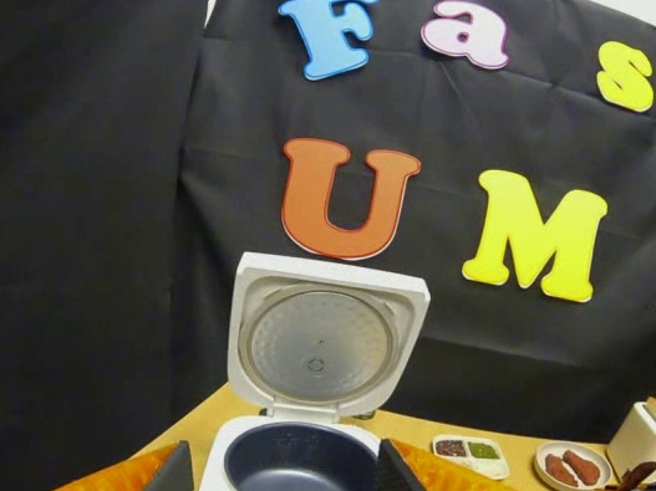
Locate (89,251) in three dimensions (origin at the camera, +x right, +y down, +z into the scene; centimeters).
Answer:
(-45.6, 0.6, 66.3)

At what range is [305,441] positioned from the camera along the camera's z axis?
0.453 metres

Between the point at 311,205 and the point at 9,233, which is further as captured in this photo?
the point at 311,205

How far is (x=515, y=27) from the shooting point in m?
0.771

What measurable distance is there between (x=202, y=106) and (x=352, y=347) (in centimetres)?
74.9

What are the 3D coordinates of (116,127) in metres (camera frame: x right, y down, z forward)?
(-0.412, -0.276, 0.677)

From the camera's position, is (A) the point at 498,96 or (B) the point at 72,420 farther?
(A) the point at 498,96

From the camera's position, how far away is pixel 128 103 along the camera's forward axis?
692mm

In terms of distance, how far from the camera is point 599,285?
76.5 centimetres

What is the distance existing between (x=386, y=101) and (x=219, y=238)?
527mm

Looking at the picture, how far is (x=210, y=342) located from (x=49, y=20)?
88.5 centimetres

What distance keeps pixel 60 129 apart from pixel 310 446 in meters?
0.708

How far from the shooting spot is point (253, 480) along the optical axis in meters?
0.410

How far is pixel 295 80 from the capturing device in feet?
2.934

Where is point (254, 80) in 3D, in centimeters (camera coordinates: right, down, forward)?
(-17.3, -46.8, 89.2)

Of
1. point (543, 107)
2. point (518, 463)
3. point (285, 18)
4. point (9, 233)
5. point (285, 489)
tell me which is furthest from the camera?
point (285, 18)

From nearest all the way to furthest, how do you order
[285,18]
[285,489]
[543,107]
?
[285,489], [543,107], [285,18]

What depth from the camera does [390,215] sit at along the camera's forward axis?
0.861m

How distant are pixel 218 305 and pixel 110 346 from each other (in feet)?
0.928

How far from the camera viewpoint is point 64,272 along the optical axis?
611 millimetres

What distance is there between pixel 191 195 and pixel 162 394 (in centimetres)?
57.0

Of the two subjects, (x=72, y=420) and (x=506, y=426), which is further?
(x=506, y=426)

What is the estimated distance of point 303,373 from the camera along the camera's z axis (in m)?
0.466
